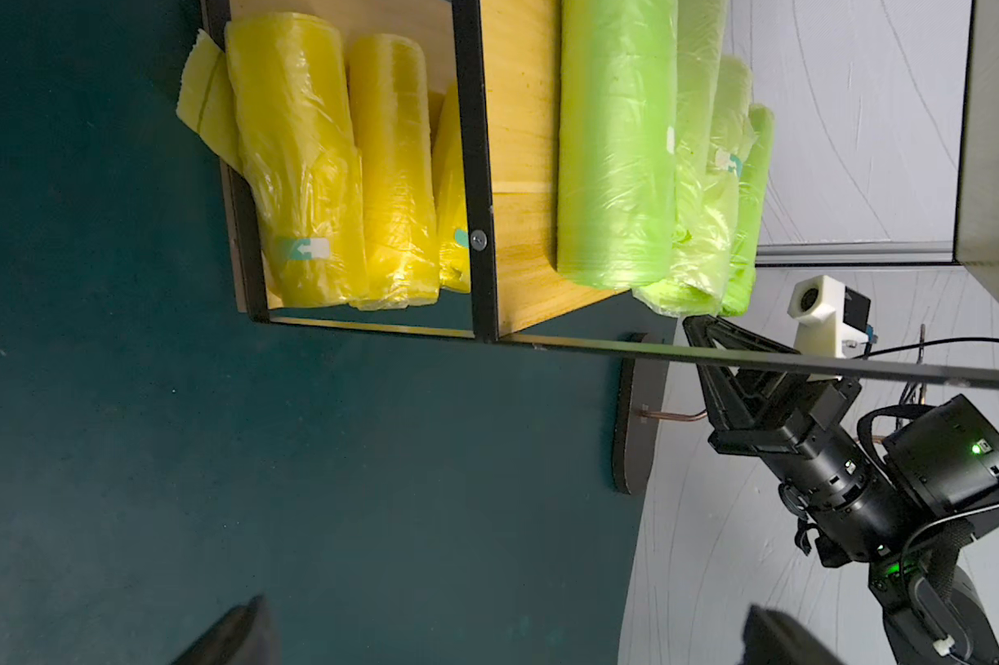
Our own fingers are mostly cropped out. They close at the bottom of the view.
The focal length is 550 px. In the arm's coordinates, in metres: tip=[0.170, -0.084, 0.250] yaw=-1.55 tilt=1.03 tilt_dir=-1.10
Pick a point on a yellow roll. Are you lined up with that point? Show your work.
Yellow roll: at (282, 49)
Spot straight below the gripper: (27, 427)
Error right in the image ≈ 0.081 m
Error up in the image ≈ 0.154 m
Image right, in the arm's axes = (cos(yaw), sin(yaw)) = (cos(-1.55), sin(-1.55)) = (0.021, -1.000)
Image up, in the arm's axes = (-sin(yaw), cos(yaw)) = (1.000, 0.021)
Move = error right · image right + error up · image up = 0.081 · (0.021, -1.000) + 0.154 · (1.000, 0.021) = (0.156, -0.078) m
Target = tip + move = (0.170, -0.084) + (0.156, -0.078) = (0.326, -0.162) m
Length of the move = √(0.156² + (-0.078)²) = 0.174 m
Lined up (within 0.02 m)? 0.174 ≥ 0.02, so no
